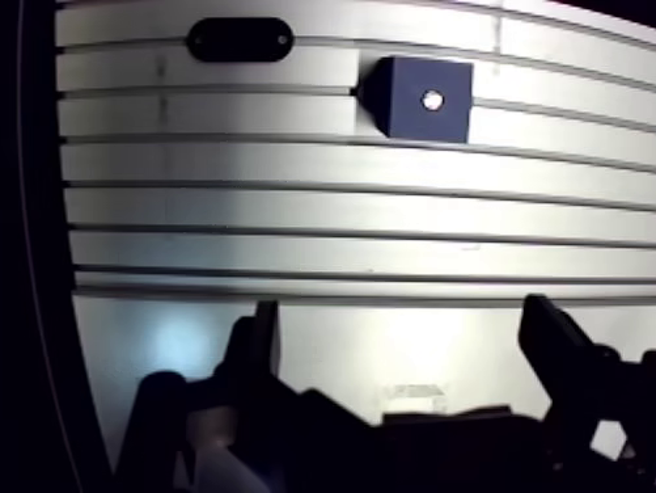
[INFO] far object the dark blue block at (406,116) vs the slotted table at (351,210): The slotted table.
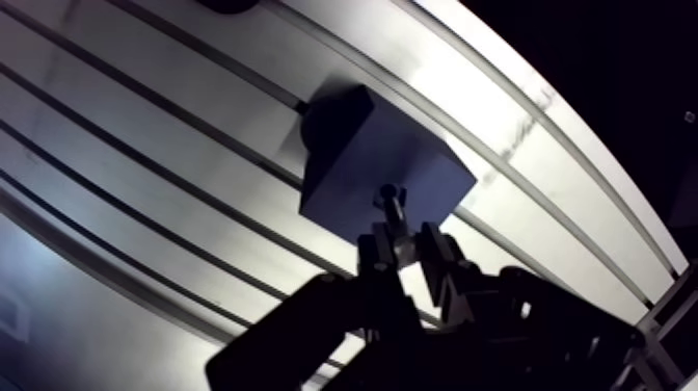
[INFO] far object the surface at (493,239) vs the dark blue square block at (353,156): The surface at (493,239).
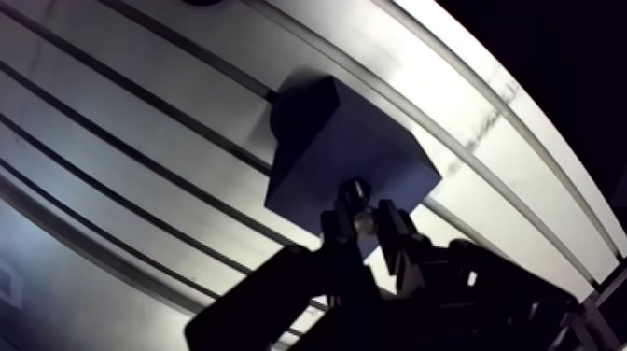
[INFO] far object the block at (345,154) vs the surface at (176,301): The surface at (176,301).
